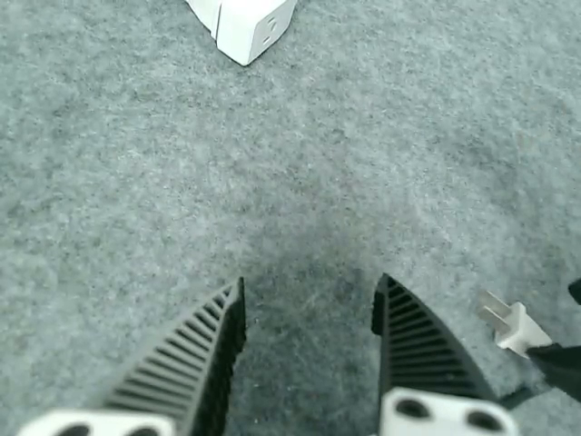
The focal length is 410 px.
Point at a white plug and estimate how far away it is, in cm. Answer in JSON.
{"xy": [517, 333], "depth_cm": 17.4}
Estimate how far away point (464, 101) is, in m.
0.218
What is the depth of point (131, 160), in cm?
16.2
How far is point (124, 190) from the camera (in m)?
0.159
